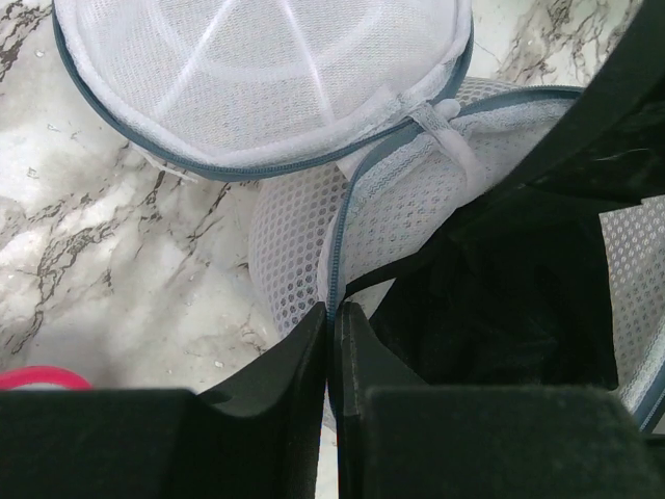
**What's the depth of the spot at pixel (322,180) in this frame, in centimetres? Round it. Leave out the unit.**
16

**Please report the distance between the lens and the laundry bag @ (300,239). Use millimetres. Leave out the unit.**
156

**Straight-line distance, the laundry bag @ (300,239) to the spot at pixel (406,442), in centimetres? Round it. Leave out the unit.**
13

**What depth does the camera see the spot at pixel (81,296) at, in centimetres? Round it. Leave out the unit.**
20

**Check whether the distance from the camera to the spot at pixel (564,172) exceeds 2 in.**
yes

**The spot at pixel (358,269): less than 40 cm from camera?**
yes

